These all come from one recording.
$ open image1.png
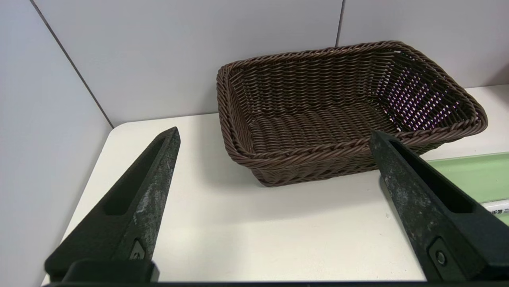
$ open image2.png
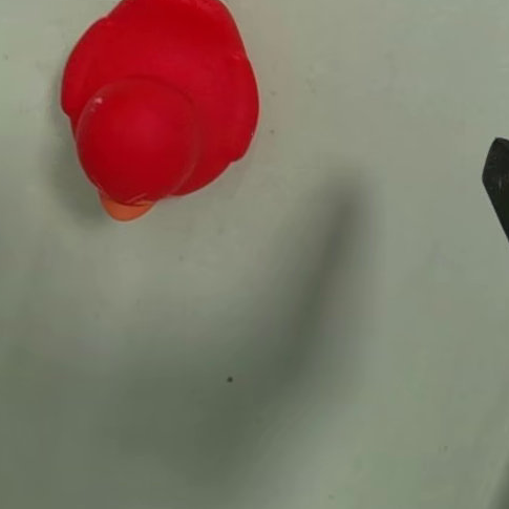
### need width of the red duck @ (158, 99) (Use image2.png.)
43 mm

